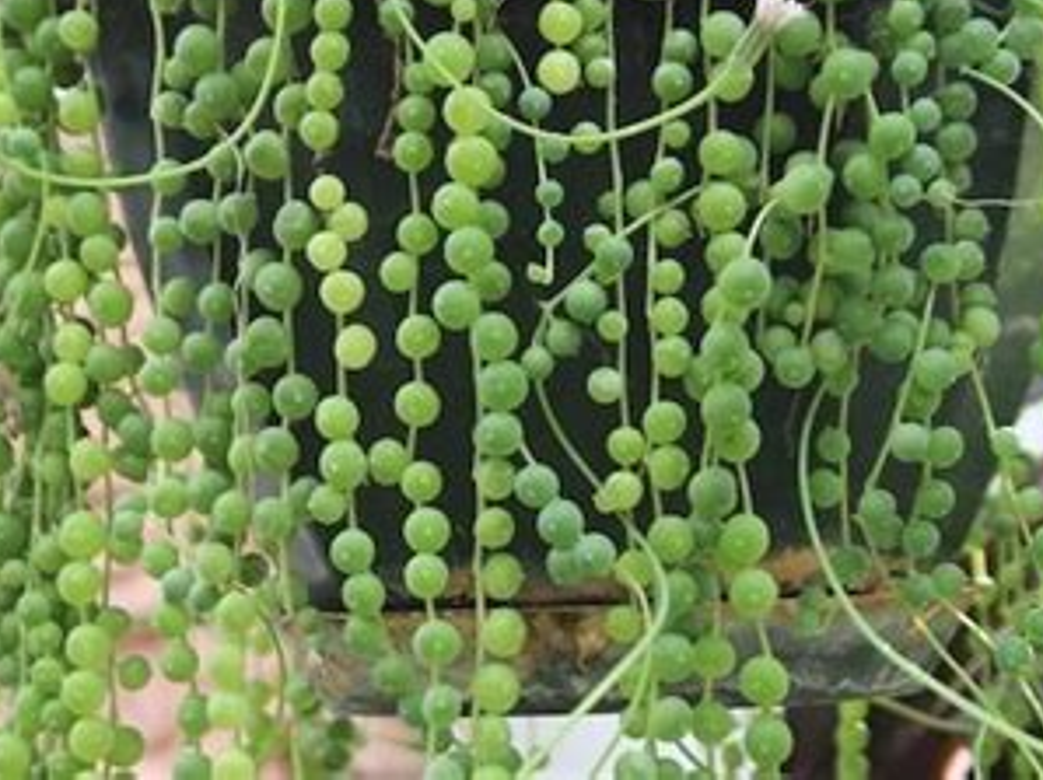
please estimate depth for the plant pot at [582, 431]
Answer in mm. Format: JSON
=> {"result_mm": 588}
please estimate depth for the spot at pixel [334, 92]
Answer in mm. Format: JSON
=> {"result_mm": 564}
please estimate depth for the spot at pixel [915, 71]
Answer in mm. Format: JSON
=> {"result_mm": 563}
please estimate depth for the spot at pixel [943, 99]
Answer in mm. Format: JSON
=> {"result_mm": 578}
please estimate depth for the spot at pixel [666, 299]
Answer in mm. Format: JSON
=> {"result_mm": 565}
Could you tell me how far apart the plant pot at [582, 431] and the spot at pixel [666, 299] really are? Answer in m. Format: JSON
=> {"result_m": 0.037}
